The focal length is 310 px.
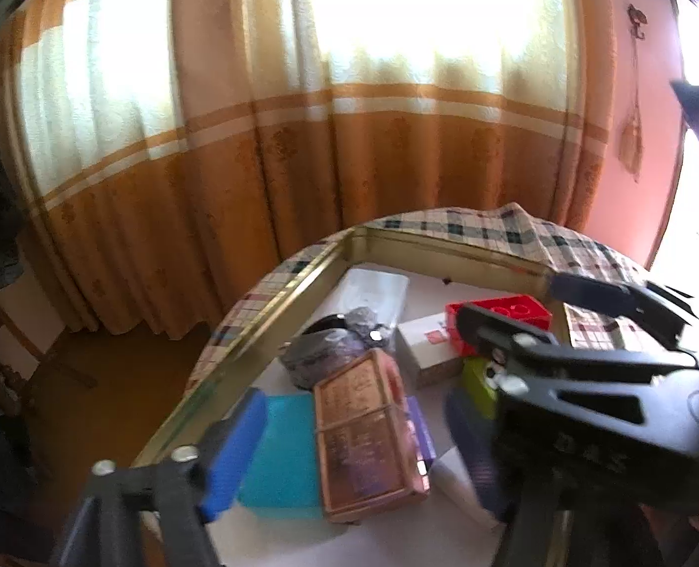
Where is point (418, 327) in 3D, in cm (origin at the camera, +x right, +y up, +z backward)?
(4.6, -2.9, -19.9)

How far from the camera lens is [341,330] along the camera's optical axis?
0.156 m

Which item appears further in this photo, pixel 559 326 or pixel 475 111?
pixel 475 111

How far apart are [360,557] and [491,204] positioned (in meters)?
0.677

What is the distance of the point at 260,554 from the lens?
10.1 centimetres

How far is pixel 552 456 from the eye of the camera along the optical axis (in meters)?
0.056

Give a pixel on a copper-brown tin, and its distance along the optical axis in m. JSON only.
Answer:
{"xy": [364, 436], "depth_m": 0.111}

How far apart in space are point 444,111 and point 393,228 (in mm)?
364

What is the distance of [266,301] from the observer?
0.914 ft

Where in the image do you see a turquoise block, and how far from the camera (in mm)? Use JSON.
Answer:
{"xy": [279, 451], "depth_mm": 125}

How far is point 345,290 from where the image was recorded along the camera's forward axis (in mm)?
237

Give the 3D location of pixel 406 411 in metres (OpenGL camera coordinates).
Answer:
(0.025, -0.056, -0.123)

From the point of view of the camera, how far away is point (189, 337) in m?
1.065

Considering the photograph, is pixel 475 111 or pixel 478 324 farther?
pixel 475 111

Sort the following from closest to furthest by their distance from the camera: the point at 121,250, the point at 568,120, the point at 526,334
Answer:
the point at 526,334
the point at 568,120
the point at 121,250

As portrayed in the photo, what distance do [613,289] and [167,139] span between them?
0.844m

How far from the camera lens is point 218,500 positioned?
0.062 meters

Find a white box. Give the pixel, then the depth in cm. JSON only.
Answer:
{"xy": [426, 349], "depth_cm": 18.2}

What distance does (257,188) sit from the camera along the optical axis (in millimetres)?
657

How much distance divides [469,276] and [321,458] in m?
0.215
